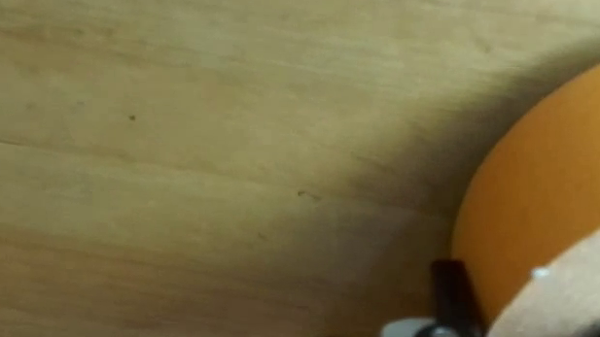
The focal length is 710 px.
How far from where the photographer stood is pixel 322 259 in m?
0.206

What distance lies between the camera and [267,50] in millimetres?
171

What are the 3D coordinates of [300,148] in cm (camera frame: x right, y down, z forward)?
(0.0, -0.5, 18.5)

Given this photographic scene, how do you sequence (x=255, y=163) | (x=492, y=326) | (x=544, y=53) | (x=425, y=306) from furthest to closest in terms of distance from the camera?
(x=425, y=306) → (x=255, y=163) → (x=544, y=53) → (x=492, y=326)

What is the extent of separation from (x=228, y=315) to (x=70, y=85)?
8.3 cm

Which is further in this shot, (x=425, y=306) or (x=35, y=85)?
(x=425, y=306)

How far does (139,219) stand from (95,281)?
29 millimetres

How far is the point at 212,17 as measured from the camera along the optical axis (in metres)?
0.167

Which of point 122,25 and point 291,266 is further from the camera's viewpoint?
point 291,266

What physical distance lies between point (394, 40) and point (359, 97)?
0.056ft

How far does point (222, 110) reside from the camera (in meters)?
0.180

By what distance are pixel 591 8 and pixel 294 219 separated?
93mm

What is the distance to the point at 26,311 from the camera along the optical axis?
0.226m

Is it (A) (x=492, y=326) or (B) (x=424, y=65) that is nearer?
(A) (x=492, y=326)

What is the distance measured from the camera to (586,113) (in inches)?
5.78

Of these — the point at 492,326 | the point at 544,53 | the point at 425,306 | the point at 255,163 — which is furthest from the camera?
the point at 425,306

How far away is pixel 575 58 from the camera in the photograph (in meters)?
0.165

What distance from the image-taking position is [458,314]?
0.135 metres

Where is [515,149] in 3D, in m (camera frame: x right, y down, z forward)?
(0.050, -0.005, 0.162)

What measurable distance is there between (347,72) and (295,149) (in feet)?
0.084

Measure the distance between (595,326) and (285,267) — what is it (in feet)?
0.320

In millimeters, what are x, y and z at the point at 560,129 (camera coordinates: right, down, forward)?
(56, -9, 150)

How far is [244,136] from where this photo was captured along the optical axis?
0.605ft
